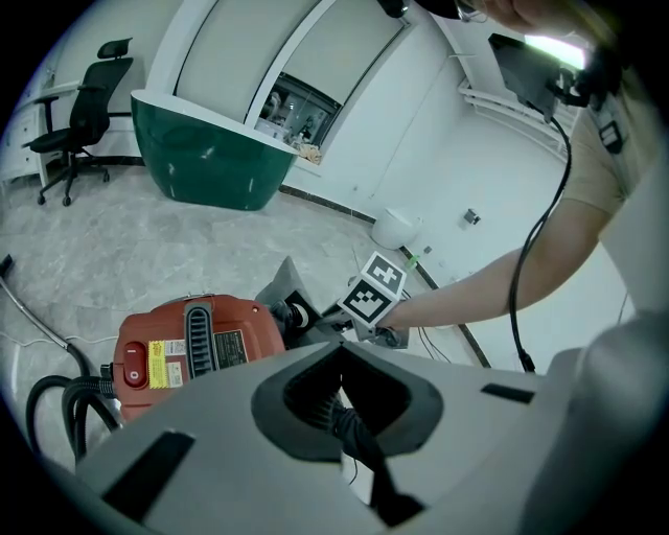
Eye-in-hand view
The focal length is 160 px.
| camera-to-point 315,122 distance | 1.38 m |
| point 436,258 vs point 397,136 farther | Point 436,258 |
| point 462,346–point 397,136 distance | 2.63 m |
| camera range to point 454,352 | 1.27 m |
| distance camera to point 418,344 | 1.13 m |
| point 462,346 depth estimate | 1.42 m |
